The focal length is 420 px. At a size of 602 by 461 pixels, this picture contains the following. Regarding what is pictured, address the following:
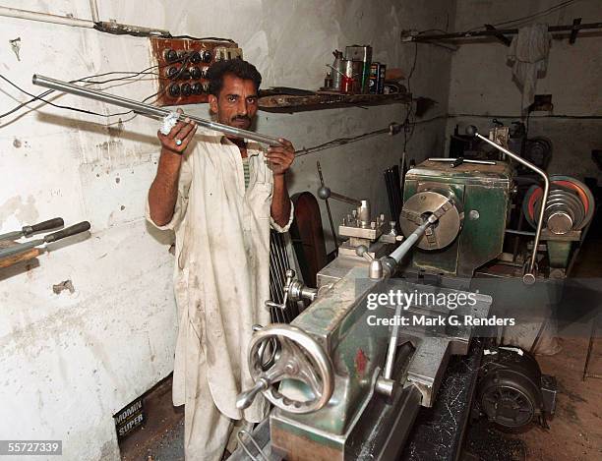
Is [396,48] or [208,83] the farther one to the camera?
[396,48]

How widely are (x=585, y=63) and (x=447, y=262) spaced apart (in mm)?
5019

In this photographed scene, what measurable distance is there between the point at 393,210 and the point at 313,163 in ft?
5.89

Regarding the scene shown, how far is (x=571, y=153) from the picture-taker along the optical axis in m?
5.55

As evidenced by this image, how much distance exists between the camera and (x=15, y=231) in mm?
1268

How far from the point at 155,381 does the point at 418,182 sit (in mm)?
1413

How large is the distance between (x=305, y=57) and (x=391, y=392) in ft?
7.49

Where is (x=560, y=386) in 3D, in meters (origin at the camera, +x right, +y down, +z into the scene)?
(1.50, 0.91, 2.45)

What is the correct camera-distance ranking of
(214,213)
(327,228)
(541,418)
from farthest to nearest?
(327,228) → (541,418) → (214,213)

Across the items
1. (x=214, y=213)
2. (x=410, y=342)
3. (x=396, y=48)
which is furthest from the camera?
(x=396, y=48)

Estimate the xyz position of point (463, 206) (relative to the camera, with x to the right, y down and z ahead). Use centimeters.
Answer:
(63, -9, 163)

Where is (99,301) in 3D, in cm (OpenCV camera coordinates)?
(-75, 26, 157)

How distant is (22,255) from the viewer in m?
1.18

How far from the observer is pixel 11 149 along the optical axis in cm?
124

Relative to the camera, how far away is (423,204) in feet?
5.18

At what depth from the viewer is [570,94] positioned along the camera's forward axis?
5.38 meters

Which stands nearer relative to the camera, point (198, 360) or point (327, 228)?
point (198, 360)

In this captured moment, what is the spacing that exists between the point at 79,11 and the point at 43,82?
0.52m

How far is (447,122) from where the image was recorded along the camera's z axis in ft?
20.5

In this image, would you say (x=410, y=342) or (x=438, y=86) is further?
(x=438, y=86)

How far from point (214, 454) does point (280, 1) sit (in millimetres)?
2307

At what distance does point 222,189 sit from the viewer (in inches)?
60.6

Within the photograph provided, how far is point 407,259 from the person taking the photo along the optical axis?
1.81 metres
